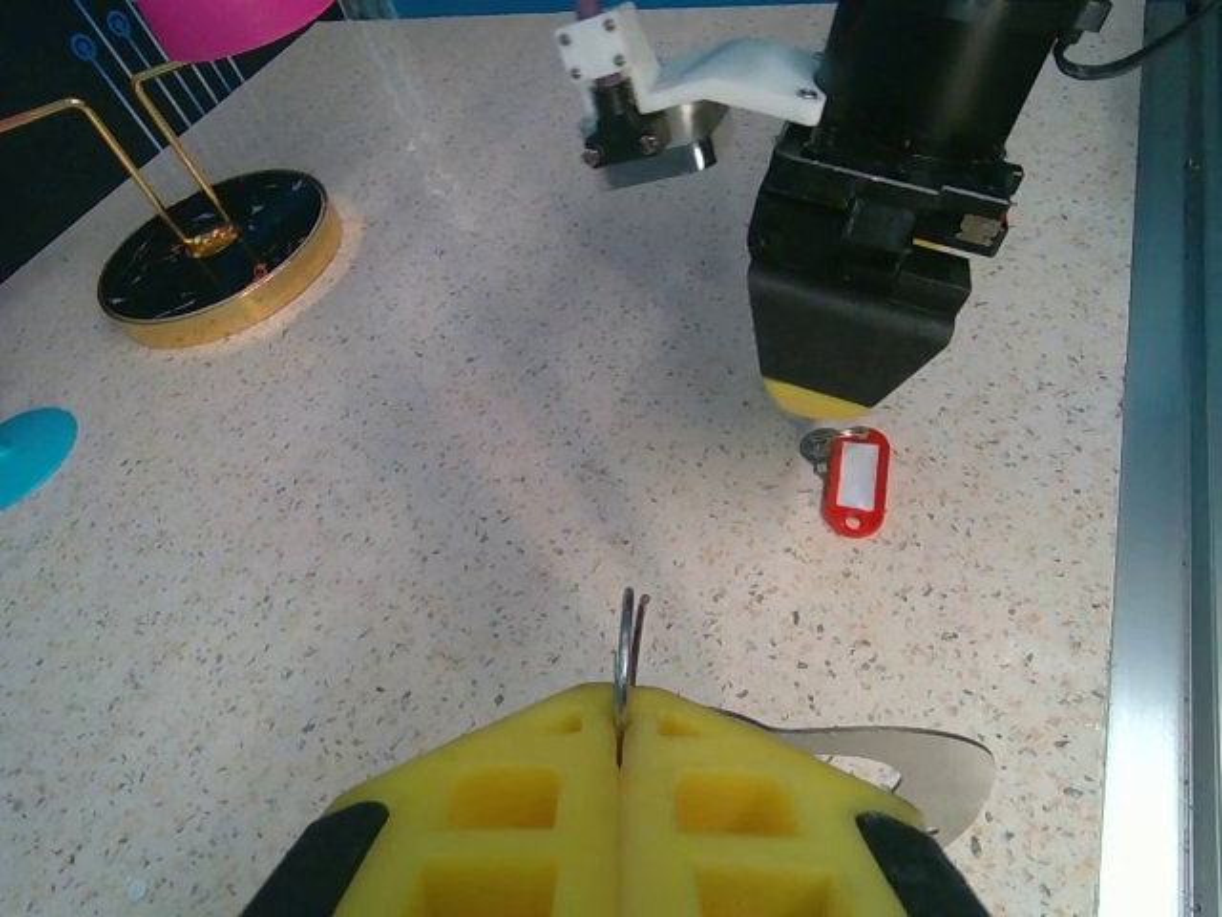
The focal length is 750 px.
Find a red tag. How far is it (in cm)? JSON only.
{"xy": [854, 497], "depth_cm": 28.5}
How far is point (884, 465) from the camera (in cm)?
28.9
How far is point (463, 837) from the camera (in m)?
0.060
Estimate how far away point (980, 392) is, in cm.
30.5
